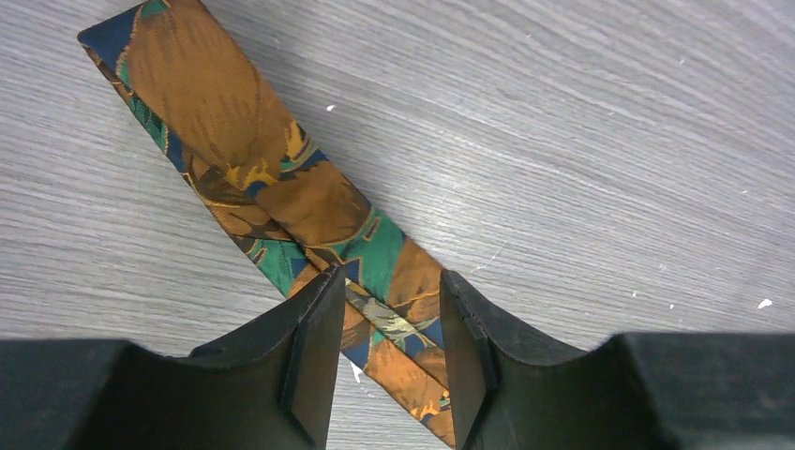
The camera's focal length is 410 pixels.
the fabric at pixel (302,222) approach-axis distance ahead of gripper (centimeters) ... 2.4
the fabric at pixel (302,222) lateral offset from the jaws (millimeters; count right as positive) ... -36
